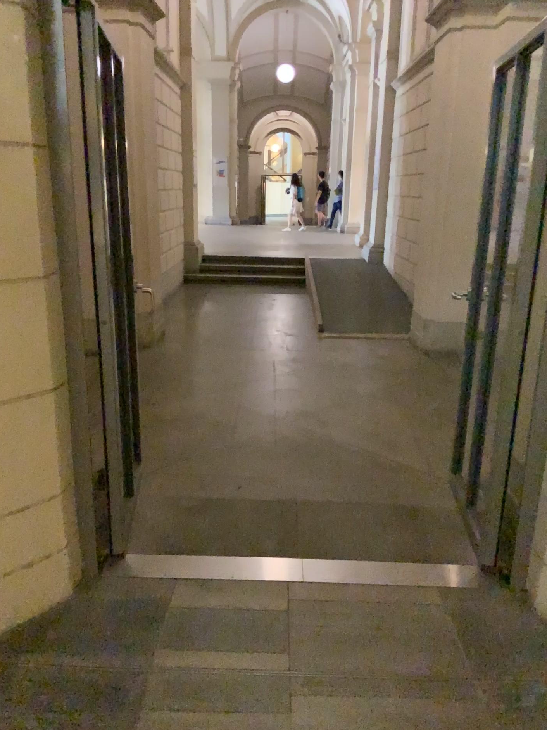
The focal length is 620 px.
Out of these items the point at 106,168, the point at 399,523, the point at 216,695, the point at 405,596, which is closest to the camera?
the point at 216,695

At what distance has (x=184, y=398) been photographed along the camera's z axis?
453cm

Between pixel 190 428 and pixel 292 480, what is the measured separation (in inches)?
37.4

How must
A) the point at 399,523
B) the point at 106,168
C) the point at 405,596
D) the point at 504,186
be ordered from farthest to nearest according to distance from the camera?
the point at 399,523 > the point at 504,186 > the point at 405,596 > the point at 106,168

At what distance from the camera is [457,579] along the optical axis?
8.25 ft

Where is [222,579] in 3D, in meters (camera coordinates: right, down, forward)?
(-0.20, 0.86, 2.48)

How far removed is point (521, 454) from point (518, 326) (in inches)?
20.0

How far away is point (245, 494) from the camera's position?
3173mm

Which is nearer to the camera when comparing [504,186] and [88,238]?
[88,238]

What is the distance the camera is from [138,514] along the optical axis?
9.64 feet

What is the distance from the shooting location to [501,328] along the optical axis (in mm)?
2394

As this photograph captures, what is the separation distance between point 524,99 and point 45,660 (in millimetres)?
2718

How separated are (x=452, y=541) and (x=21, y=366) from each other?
195 centimetres

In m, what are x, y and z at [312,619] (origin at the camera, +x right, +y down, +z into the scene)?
(0.14, 0.93, 2.27)

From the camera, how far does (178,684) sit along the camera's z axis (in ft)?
6.45

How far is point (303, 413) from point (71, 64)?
9.05 feet

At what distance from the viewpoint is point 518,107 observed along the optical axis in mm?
2501

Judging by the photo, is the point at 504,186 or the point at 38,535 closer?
the point at 38,535

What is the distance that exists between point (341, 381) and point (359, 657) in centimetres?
300

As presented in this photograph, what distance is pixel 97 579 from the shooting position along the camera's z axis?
8.10 feet

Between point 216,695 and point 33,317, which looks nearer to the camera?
point 216,695

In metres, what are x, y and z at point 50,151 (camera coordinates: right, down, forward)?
(-0.75, -0.72, 2.07)

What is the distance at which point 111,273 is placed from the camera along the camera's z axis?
232 centimetres
